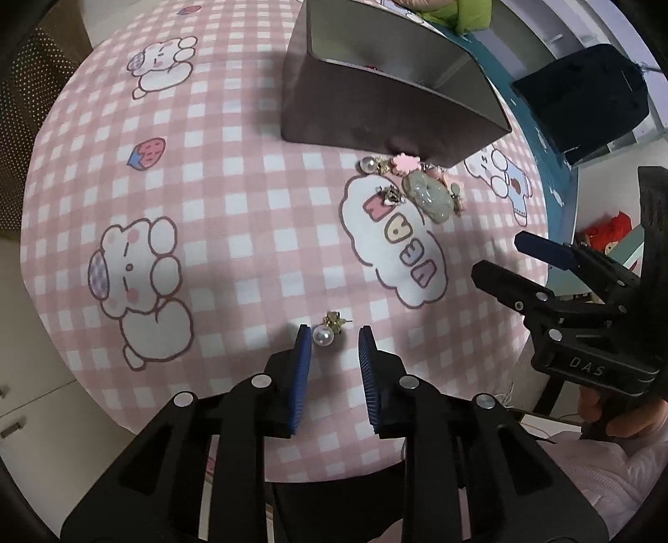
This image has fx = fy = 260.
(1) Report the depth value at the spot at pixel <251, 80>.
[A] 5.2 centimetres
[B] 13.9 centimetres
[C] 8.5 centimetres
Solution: B
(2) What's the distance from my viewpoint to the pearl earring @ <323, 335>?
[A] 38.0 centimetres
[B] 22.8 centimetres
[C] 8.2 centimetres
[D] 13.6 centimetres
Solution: D
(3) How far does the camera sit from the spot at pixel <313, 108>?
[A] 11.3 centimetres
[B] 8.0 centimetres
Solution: A
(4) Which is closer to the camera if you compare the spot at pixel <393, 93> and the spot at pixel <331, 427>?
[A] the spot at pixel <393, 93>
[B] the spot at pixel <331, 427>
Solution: A
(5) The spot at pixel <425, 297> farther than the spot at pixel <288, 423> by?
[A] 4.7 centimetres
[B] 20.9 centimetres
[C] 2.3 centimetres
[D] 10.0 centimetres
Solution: D
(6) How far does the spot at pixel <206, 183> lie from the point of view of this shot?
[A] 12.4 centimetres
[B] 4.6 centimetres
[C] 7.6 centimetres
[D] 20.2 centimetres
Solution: A
